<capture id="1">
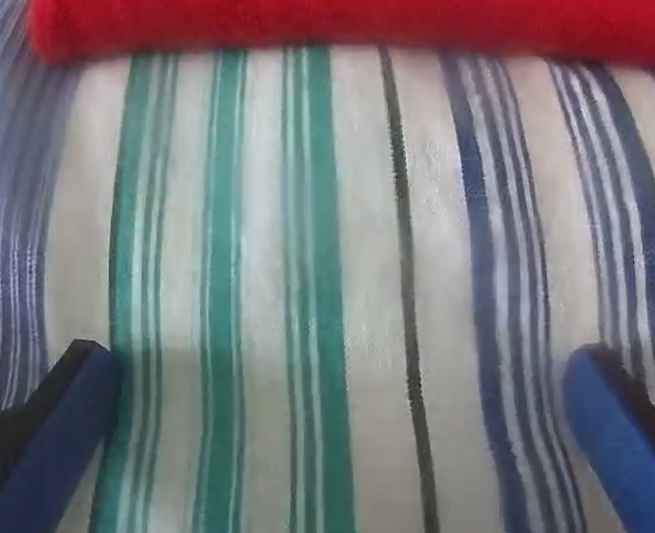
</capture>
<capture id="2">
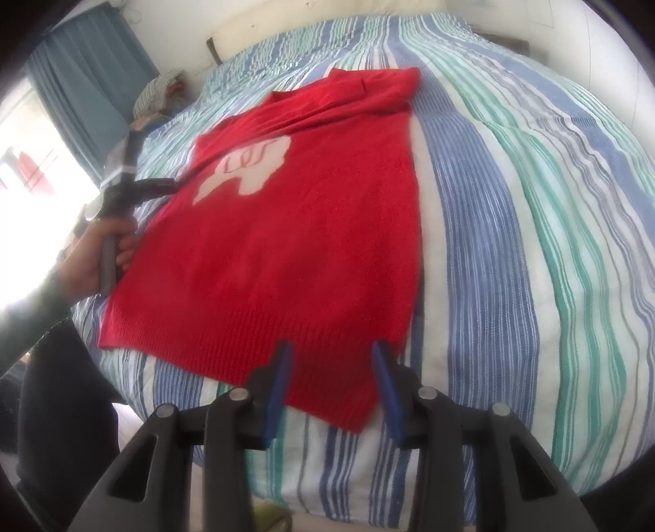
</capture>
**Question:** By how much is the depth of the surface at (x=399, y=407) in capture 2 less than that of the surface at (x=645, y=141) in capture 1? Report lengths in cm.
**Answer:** 5

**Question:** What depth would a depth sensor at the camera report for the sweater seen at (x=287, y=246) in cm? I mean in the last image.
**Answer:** 16

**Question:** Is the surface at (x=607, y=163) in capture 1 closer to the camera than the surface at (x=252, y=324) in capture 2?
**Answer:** yes

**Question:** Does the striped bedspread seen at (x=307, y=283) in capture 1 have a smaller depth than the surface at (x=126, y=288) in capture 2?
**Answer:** yes

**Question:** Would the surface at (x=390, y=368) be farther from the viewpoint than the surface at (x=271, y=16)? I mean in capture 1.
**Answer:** no

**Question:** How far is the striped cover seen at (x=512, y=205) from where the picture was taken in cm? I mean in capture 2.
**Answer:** 13

